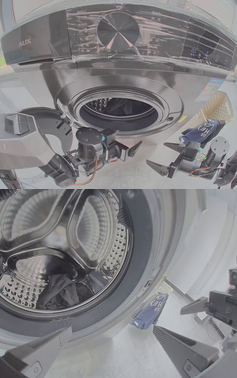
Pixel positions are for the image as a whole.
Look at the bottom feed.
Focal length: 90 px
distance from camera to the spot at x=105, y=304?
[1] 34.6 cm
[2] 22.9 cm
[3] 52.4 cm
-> 2
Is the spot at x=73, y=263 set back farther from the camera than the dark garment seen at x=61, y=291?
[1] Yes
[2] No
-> 1
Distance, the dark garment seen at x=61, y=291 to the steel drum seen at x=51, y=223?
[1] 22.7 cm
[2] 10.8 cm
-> 1
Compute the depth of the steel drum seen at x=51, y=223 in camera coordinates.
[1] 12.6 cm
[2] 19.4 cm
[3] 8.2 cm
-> 2
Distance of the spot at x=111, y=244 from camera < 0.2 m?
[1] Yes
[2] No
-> 2
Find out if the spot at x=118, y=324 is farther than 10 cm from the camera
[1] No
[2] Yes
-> 2
